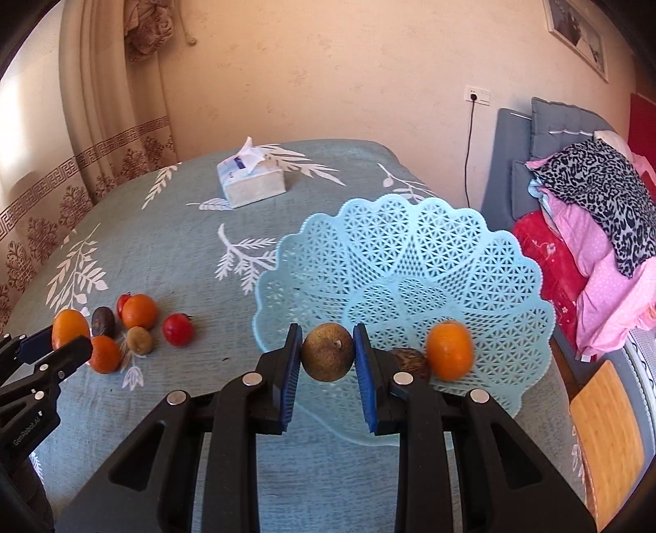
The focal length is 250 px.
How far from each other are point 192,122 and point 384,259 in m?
1.154

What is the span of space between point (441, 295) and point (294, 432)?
0.164m

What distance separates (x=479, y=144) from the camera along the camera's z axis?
109.2 cm

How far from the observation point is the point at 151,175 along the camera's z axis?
0.488m

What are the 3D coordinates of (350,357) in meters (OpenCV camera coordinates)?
(0.012, 0.039, 0.108)

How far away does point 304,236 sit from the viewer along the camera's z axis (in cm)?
21.7

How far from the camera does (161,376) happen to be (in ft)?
0.554

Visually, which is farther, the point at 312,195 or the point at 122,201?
the point at 122,201

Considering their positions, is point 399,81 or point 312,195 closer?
point 312,195

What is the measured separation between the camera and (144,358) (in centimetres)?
18.0

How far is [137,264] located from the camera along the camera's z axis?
27.9 centimetres

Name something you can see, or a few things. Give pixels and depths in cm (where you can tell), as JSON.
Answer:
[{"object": "brown fruit", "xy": [412, 361], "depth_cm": 14.6}, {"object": "pale blue lattice plastic basket", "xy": [410, 263], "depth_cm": 23.4}, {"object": "dark purple plum", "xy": [103, 321]}]

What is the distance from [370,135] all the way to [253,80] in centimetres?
59.6

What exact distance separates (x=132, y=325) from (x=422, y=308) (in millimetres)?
268

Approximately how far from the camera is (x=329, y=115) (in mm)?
978

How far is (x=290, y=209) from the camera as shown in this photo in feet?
1.118

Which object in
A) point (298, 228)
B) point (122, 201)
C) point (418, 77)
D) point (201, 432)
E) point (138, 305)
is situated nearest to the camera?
point (201, 432)

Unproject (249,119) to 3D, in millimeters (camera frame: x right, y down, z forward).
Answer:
(-334, -669, 946)
